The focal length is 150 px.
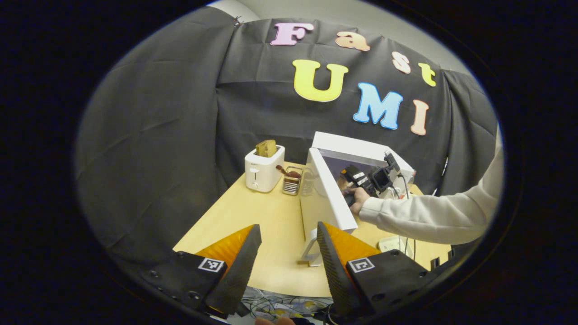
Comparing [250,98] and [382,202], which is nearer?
[382,202]

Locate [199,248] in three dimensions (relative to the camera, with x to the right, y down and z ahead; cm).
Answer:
(-30.2, 32.0, 34.0)

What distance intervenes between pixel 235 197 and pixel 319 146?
45.2 cm

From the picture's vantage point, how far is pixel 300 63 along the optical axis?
733mm

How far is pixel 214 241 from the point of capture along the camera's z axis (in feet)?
1.259

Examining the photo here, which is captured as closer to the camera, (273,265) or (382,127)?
(273,265)

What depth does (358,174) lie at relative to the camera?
0.406 m

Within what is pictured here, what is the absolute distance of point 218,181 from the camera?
41.91 inches

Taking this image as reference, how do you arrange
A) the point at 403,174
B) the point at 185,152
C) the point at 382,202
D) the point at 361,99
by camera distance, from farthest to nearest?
the point at 361,99
the point at 185,152
the point at 403,174
the point at 382,202

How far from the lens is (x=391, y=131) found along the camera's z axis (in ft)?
2.923

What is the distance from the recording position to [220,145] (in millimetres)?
994

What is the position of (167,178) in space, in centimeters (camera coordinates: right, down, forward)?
(-71.1, 9.3, 62.0)

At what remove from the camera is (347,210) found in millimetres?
248

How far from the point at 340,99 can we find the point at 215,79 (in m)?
0.872

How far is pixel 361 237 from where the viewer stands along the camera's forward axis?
0.467m

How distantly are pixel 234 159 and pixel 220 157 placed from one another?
0.399 ft

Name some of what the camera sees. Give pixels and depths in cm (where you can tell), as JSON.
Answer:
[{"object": "wooden table", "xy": [266, 225], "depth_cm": 49.9}, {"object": "wire basket", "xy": [292, 179]}, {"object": "white toaster", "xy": [263, 169], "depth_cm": 61.3}, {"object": "white microwave oven", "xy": [361, 151], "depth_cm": 57.5}, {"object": "white power strip", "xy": [392, 243], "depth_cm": 40.0}]

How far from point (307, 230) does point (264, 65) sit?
3.532 ft
